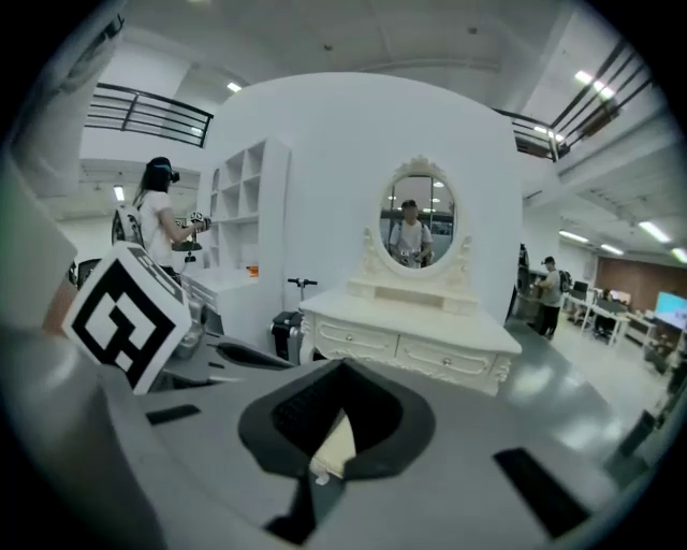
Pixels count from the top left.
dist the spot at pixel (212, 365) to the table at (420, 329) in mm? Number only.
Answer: 642
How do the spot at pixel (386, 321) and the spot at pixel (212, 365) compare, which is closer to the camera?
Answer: spot at pixel (212, 365)
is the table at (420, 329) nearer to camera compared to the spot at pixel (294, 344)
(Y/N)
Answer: Y.
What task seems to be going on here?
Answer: Recording handheld gripper demonstrations
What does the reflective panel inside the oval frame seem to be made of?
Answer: Mirrored glass
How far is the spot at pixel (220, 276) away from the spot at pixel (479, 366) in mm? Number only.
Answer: 1760
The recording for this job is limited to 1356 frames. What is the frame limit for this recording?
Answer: The recording is limited to 1356 frames.
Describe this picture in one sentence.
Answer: A fisheye view over a grey and black gripper shows a bright indoor space with an ornate white dressing table and oval mirror, white shelves, and people wearing backpacks.
